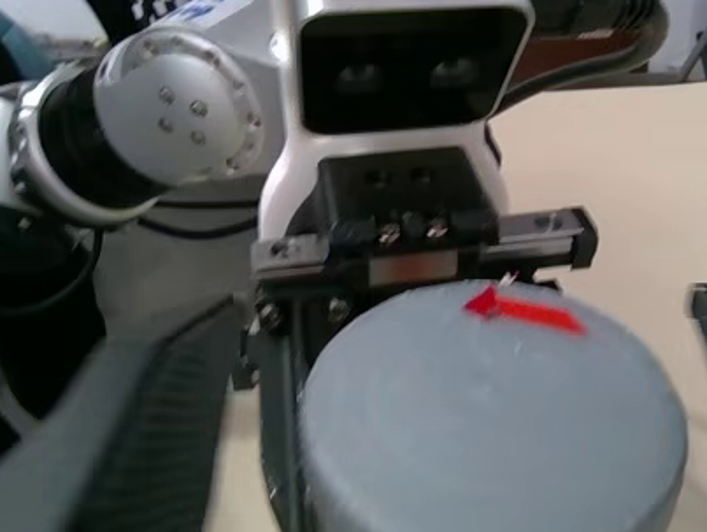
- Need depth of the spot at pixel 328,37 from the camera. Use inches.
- about 4.9 in
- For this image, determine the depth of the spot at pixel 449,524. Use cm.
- about 7.3 cm
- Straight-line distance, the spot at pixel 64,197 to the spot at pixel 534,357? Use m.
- about 0.251 m
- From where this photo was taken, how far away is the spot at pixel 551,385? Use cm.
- about 8.7 cm
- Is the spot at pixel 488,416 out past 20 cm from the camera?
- no
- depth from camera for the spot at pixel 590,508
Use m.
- about 0.074 m
